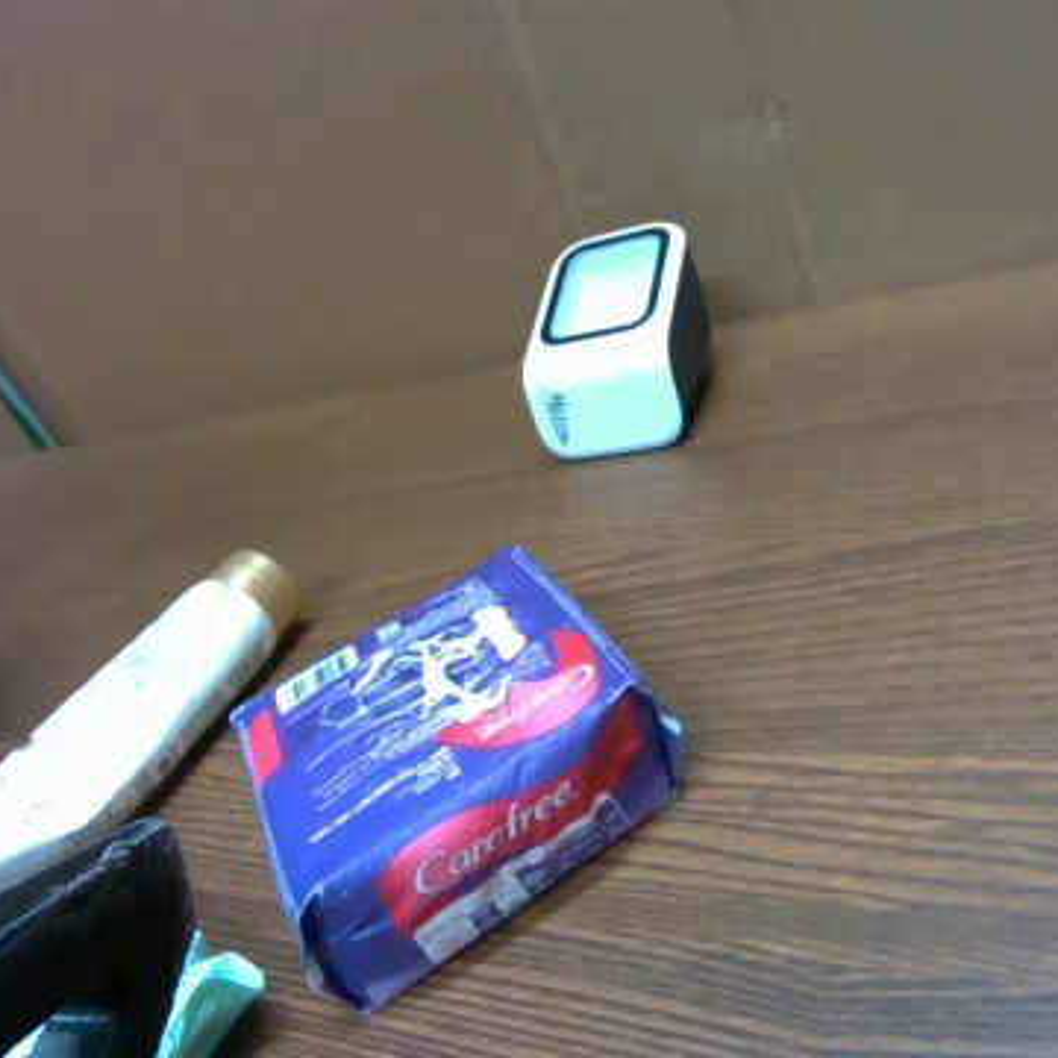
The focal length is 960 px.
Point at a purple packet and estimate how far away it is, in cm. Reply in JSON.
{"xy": [465, 750], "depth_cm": 29.5}
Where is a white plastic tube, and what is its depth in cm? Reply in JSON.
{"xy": [74, 780], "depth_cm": 38.3}
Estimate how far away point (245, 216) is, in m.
0.748
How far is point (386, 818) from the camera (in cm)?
28.3
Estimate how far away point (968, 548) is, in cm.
38.2
